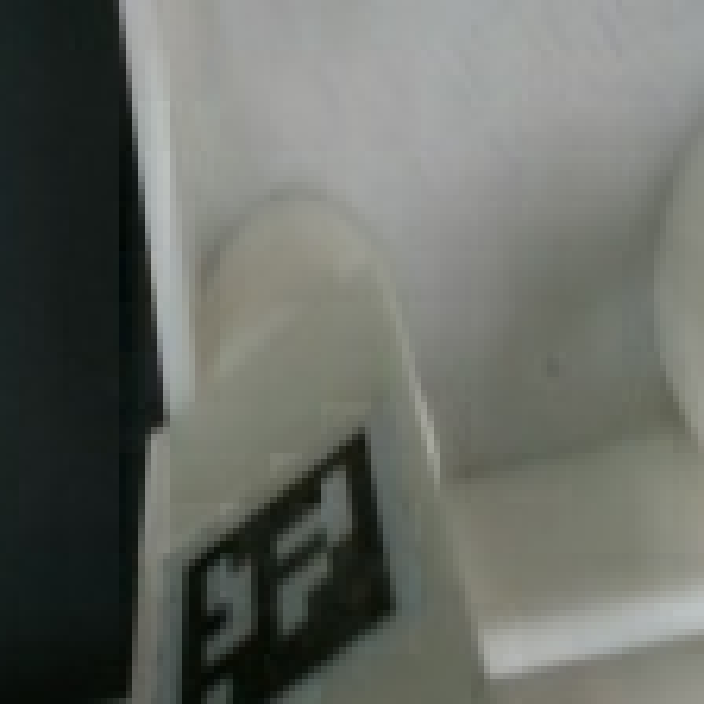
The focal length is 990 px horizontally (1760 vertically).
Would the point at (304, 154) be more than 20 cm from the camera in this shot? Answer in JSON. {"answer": false}
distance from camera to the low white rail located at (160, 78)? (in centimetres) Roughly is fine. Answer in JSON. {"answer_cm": 11}
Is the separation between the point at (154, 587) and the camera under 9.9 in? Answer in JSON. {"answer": true}
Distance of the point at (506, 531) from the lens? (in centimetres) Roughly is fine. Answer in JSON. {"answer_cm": 15}
